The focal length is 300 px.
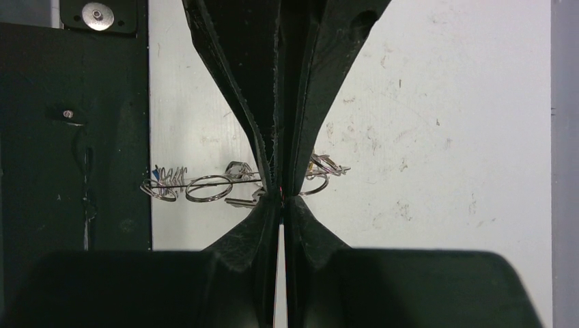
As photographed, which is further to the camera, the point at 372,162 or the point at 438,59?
the point at 438,59

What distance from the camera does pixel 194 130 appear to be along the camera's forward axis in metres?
0.35

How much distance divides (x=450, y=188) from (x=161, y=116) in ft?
1.46

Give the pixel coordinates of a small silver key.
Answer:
(240,201)

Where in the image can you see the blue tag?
(156, 173)

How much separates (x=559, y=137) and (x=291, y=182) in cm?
70.3

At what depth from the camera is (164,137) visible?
0.34 metres

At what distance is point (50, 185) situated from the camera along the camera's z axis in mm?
299

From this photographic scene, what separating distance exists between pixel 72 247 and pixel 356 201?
0.34 meters

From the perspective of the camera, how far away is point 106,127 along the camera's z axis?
0.32 metres

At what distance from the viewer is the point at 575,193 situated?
22.34 inches

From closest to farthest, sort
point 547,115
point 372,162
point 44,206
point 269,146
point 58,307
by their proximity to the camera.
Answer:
point 58,307, point 269,146, point 44,206, point 372,162, point 547,115

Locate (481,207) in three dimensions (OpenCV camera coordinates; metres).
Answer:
(0.332, 0.075, 0.504)

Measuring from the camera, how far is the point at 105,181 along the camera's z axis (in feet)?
1.04

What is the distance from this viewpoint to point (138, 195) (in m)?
0.33

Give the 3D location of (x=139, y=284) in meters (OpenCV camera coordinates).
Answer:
(-0.016, 0.013, 0.032)

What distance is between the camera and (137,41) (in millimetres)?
327

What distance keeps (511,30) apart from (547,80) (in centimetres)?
12.9

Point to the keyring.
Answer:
(205,182)

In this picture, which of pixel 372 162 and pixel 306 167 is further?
pixel 372 162
